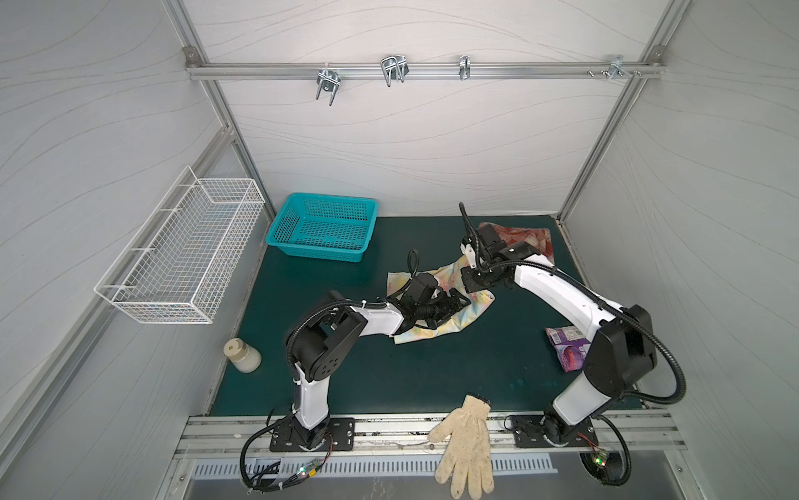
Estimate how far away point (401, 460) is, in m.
0.720
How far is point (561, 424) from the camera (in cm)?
66.2
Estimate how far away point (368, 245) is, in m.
1.028
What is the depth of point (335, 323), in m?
0.557
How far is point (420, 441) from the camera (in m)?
0.748
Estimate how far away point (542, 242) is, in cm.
113.7
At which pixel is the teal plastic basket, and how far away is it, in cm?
(321, 227), 120.5 cm
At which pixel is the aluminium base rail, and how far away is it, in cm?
(206, 435), 76.4 cm
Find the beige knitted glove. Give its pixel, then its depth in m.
(466, 458), 0.719 m
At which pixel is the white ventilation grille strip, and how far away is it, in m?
(501, 463), 0.720 m
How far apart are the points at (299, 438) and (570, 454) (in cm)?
63.7
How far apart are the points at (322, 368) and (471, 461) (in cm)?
48.1
